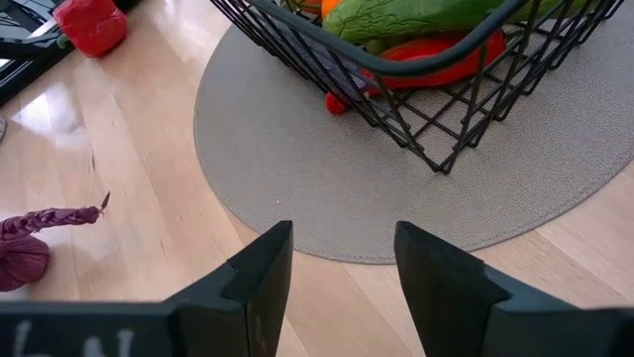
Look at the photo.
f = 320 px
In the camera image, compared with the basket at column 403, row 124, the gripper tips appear lower.
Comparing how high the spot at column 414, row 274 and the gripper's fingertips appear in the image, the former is lower.
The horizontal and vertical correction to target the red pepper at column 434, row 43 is 0.070m to the right and 0.066m up.
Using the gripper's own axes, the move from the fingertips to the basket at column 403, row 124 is 0.030m to the right, 0.028m up and 0.052m forward.
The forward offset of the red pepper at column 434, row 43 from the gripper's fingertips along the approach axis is 0.142m.
